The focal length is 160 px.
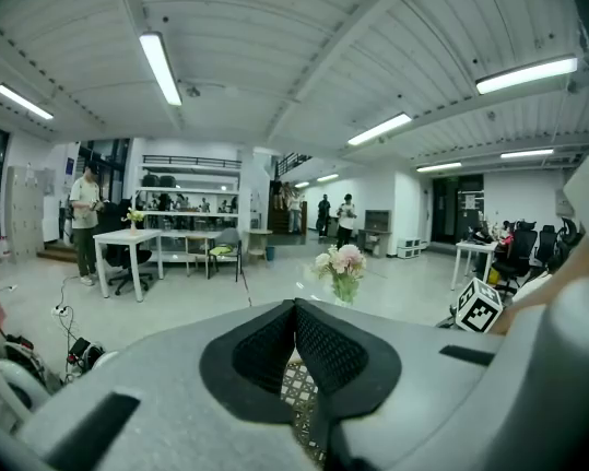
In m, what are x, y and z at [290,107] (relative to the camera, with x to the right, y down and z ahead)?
(-0.051, -1.867, 2.010)

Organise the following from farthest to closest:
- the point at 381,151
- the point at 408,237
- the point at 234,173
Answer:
the point at 408,237 > the point at 381,151 > the point at 234,173

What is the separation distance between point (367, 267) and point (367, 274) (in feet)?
1.502

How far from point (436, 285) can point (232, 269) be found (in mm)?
3559

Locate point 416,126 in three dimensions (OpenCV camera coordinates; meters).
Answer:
(2.126, -1.812, 2.107)

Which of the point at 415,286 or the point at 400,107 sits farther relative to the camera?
the point at 415,286

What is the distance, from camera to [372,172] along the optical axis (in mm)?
4346

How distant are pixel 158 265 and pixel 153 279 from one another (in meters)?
0.231

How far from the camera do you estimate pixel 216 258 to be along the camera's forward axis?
9.393 ft

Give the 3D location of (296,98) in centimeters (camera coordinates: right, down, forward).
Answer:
(4.4, -182.1, 178.7)

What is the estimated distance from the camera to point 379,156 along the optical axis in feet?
13.179

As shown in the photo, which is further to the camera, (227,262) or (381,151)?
(381,151)

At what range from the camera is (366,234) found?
4.501 m

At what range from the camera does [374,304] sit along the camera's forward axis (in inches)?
77.07

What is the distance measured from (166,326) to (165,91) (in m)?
2.545

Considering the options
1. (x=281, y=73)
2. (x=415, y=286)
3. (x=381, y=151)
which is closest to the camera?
(x=281, y=73)

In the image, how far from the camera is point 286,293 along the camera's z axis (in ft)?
7.089

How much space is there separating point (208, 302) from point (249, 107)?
2.977 meters

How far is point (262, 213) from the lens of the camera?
17.894 ft

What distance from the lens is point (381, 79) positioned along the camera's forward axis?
1.411 meters

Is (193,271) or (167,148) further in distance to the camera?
(167,148)

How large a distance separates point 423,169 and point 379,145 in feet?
4.772

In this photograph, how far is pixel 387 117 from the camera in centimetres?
222.7
